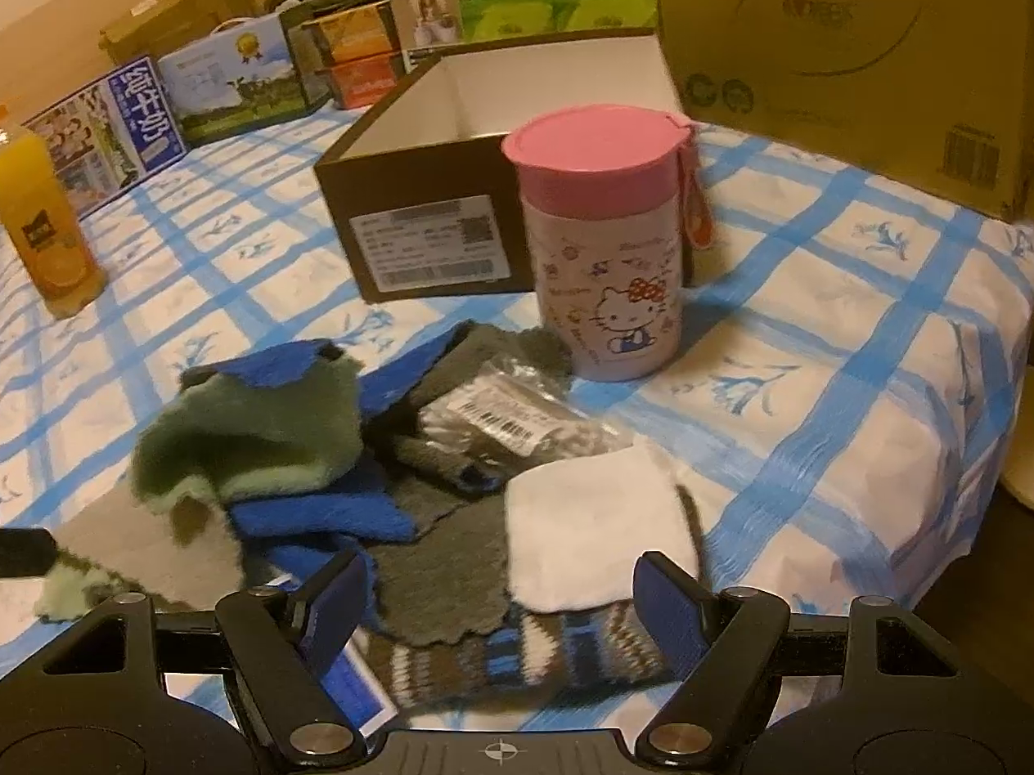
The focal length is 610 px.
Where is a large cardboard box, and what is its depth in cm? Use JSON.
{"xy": [871, 33], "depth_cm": 38.4}
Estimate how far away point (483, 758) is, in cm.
5.5
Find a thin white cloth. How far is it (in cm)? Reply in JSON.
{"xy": [581, 520], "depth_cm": 25.0}
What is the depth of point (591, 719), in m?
0.213
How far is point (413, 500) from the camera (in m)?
0.304
